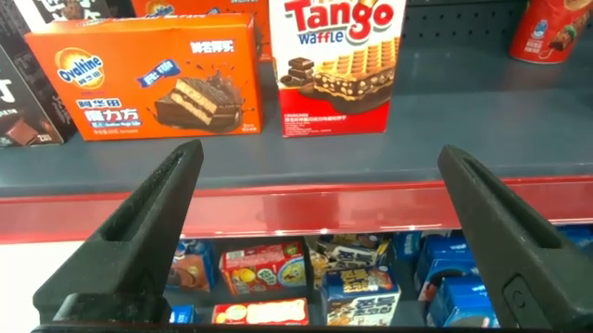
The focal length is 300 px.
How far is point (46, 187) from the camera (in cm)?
24.7
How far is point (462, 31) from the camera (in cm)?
44.5
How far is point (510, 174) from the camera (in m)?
0.238
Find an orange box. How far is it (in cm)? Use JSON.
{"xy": [148, 79], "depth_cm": 25.3}
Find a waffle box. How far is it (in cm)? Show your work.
Position in the image: (338, 64)
Opposite edges: (273, 68), (396, 68)
Apparent size = 396 − 273 = 123 px
Actual size ≈ 9.8 cm
Depth = focal length × actual size ÷ apparent size = 300 × 9.8 ÷ 123 = 23.9 cm
